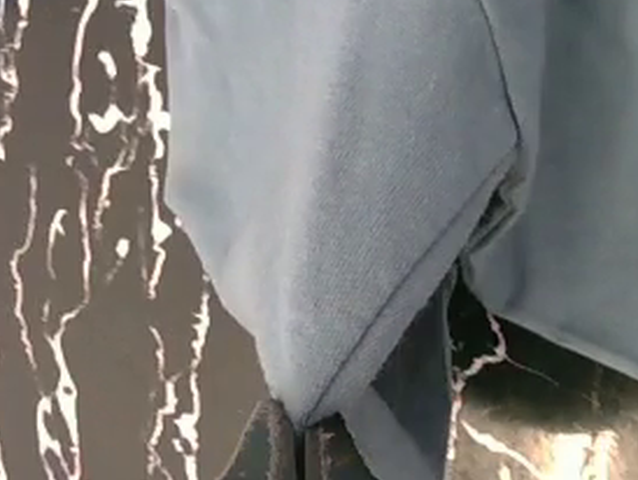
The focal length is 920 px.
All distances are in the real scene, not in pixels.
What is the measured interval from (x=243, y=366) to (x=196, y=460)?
4.1cm

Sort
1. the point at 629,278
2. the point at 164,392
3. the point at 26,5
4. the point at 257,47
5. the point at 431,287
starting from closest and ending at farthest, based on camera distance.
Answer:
the point at 431,287
the point at 629,278
the point at 257,47
the point at 164,392
the point at 26,5

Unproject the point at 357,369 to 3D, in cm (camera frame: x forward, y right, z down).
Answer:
(14.2, 0.6, 2.0)

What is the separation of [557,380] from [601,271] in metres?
0.031

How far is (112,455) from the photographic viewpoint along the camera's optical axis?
341 millimetres

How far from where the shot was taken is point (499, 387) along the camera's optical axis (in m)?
0.247

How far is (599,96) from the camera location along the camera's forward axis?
0.751ft

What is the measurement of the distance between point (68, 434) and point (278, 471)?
268mm

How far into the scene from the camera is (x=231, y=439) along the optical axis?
1.002 ft

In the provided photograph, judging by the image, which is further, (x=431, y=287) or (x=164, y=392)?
(x=164, y=392)

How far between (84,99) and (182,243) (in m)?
0.075

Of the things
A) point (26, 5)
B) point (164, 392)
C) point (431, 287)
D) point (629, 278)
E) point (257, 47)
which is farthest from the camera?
point (26, 5)

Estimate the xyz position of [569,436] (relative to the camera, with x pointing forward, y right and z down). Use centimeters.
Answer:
(23.5, 6.5, 5.2)

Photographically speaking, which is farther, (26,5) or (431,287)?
(26,5)

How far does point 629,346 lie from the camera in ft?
0.738

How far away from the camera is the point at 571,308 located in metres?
0.233

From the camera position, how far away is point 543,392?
0.787ft

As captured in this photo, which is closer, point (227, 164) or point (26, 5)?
point (227, 164)

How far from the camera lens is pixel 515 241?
9.45 inches

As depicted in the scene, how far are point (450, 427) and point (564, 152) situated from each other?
0.079 m

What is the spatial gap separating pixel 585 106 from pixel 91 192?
0.192 meters

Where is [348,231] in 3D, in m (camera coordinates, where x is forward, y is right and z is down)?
(0.153, 0.005, -0.001)

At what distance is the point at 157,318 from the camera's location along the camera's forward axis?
12.84 inches
